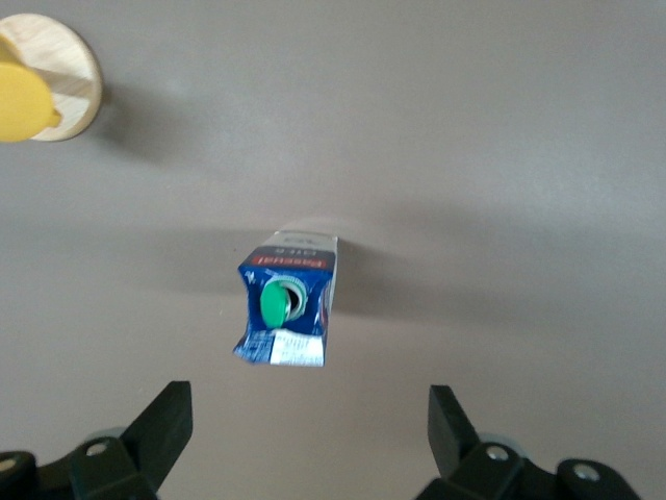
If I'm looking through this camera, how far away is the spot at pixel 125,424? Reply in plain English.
It's about 534 mm away.
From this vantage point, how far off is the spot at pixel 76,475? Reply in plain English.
Maybe 94 mm.
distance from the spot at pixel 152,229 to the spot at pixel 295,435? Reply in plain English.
Close to 323 mm.
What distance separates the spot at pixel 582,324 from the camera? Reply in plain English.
I'd estimate 504 mm.
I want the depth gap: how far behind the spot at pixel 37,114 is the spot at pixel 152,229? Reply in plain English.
The spot at pixel 152,229 is 148 mm farther back.
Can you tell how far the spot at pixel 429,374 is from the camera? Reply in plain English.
It's roughly 518 mm from the lens.
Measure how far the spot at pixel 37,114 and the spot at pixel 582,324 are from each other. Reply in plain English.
Close to 620 mm.
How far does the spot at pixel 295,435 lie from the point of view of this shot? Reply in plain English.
That's 537 mm.
